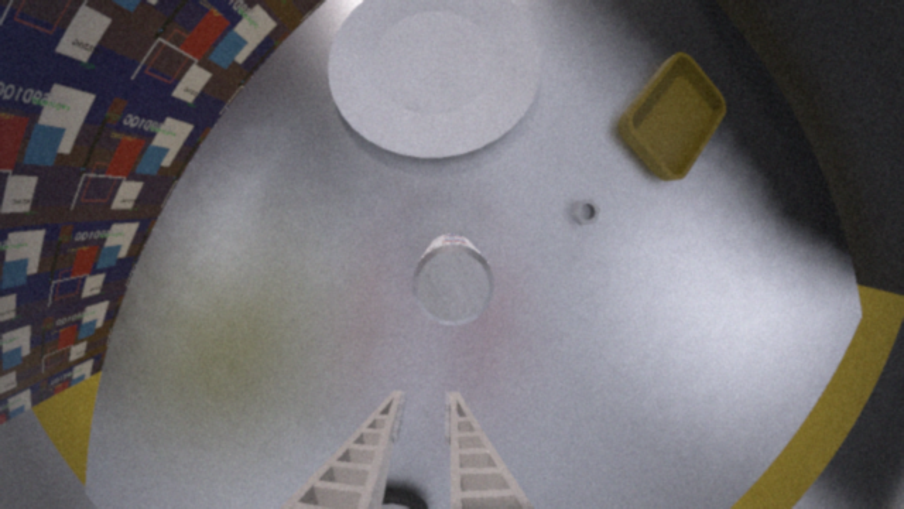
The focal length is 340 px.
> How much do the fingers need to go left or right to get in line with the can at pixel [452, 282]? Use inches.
right: 0.5 in
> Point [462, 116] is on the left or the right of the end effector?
right
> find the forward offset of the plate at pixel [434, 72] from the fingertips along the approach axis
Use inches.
approx. 8.1 in
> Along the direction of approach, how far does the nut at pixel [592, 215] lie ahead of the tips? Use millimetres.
approx. 199 mm
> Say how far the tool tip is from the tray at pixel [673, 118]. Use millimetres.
approx. 400 mm
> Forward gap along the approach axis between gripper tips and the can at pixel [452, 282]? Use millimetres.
approx. 72 mm
